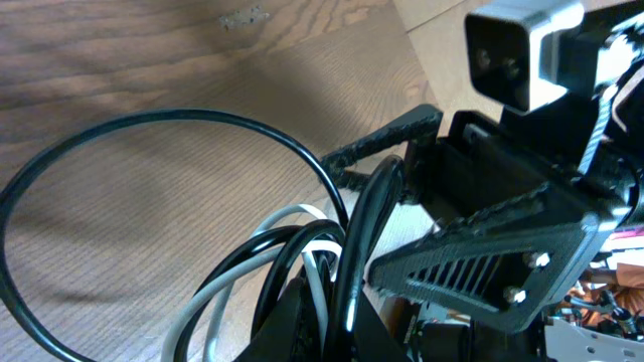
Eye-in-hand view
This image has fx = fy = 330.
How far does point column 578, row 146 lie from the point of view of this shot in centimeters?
About 14.6 cm.

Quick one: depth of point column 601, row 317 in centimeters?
About 147.2 cm.

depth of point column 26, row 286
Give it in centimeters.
About 18.0 cm.

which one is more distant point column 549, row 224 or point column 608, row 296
Point column 608, row 296.

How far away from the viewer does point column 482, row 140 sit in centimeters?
About 17.2 cm.

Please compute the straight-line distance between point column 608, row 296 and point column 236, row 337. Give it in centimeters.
About 192.0 cm.

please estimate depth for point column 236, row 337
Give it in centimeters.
About 26.7 cm.

